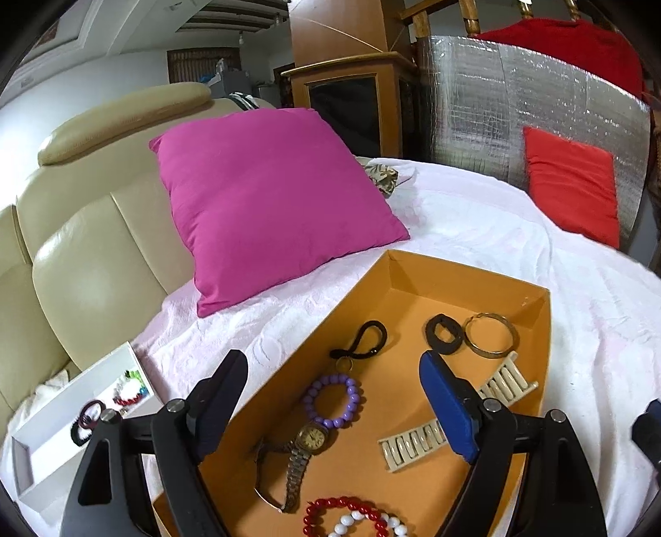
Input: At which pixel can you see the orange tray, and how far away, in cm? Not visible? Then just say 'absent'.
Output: (541,332), 17.7 centimeters
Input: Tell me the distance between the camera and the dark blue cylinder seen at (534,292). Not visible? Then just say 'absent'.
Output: absent
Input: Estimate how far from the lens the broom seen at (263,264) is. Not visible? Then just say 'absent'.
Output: absent
